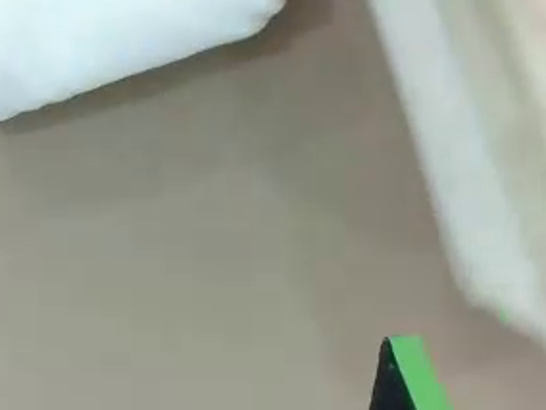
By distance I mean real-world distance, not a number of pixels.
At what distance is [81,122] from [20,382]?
0.17 m

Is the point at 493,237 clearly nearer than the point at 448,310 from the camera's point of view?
Yes

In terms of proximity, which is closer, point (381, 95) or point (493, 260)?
point (493, 260)

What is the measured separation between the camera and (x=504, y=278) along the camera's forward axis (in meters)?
0.29

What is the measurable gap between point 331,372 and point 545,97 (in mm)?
200

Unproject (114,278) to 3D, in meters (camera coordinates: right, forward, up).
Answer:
(-0.095, 0.411, -0.044)

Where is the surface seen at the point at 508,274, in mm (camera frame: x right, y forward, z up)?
(99, 281, -29)

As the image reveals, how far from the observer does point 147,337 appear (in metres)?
0.41

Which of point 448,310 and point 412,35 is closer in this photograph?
point 412,35

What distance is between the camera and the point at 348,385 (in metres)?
0.40

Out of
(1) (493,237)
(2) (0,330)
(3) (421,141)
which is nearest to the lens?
(1) (493,237)

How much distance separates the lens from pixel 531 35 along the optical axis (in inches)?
14.68

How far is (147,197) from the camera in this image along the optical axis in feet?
1.33

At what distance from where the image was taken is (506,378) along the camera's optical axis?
15.22 inches

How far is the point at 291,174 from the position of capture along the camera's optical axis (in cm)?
39.5

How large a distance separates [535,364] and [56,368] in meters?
0.29

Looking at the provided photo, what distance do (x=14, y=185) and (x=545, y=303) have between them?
314 mm

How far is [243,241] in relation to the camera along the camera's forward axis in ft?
1.31

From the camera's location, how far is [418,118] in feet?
1.21

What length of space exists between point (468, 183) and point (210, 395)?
208 millimetres

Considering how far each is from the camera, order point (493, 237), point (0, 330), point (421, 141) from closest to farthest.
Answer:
point (493, 237)
point (421, 141)
point (0, 330)

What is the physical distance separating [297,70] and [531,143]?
14.0cm

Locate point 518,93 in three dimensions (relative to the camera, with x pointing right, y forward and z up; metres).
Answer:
(0.140, 0.376, 0.062)
